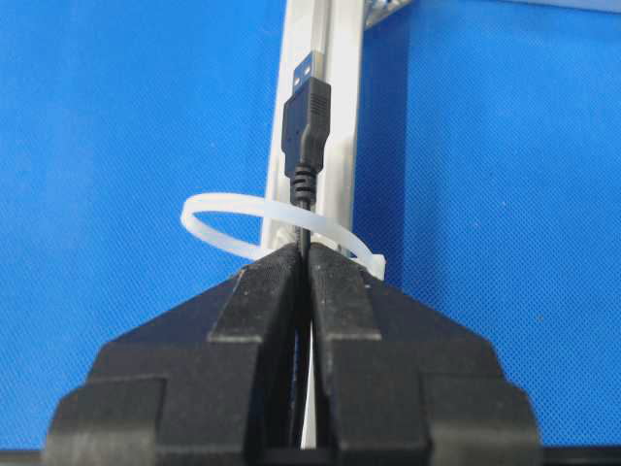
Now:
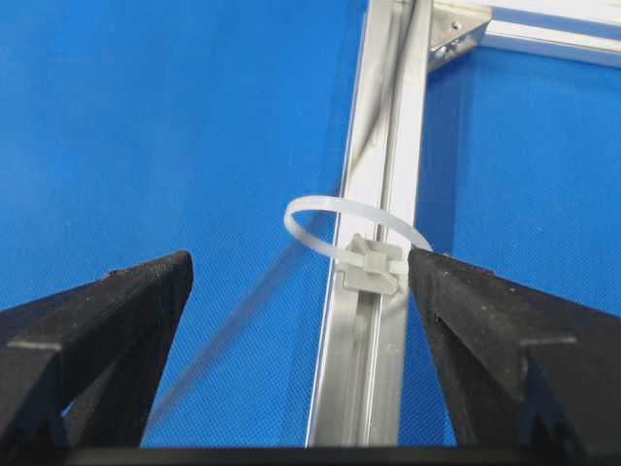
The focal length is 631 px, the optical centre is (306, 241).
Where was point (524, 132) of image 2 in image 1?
[482, 90]
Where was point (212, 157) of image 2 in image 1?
[119, 142]
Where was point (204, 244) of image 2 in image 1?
[112, 246]
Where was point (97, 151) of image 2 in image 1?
out of view
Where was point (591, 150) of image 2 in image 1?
[558, 108]
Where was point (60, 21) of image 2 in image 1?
out of view
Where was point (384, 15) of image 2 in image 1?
out of view
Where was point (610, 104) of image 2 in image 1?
[579, 52]
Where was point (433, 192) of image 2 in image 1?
[379, 168]
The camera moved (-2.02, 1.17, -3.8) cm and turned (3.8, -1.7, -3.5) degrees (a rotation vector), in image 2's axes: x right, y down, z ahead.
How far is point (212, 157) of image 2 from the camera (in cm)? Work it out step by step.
Same point in image 1: (119, 142)
Lens distortion: small
Corrected for the turn = (119, 142) rotated by (-3.8, 1.7, 3.5) degrees = (146, 175)
Parallax in x = 146 - 212 = -66 px
Pixels from centre = 146 - 306 = -160 px
Depth = (focal length * move right - pixels from centre * move ahead) / parallax = (631 * (-2.02) - (-160) * (-3.8)) / (-66) = (-1274.62 - 608) / (-66) = -1882.62 / (-66) = 28.5 cm
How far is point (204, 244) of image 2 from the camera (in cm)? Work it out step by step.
Same point in image 1: (112, 246)
Lens distortion: small
Corrected for the turn = (112, 246) rotated by (-3.8, 1.7, 3.5) degrees = (131, 276)
Parallax in x = 131 - 204 = -73 px
Pixels from centre = 131 - 306 = -175 px
Depth = (focal length * move right - pixels from centre * move ahead) / parallax = (631 * (-2.02) - (-175) * (-3.8)) / (-73) = (-1274.62 - 665) / (-73) = -1939.62 / (-73) = 26.6 cm
